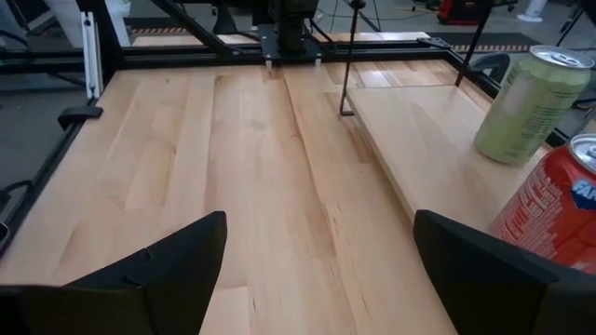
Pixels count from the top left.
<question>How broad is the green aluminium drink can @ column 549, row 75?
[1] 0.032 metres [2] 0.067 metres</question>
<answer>2</answer>
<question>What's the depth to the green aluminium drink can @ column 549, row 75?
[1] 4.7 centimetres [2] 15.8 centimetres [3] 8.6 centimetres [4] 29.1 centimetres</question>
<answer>4</answer>
